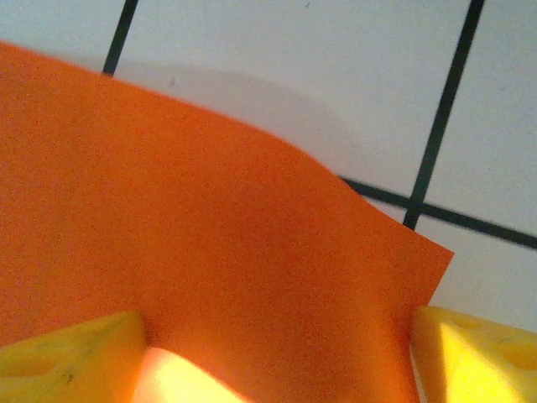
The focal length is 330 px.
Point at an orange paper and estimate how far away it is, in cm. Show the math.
Location: (146, 201)
Opposite edges: (179, 355), (232, 120)
Size in the image = √((232 − 179)² + (355 − 120)²) = 241 px
Physical size ≈ 7.1 cm
Distance = focal length × physical size / size in the image = 330 × 7.1 / 241 = 9.7 cm
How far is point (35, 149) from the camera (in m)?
0.101
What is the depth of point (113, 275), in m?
0.099
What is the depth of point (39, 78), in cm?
10.2
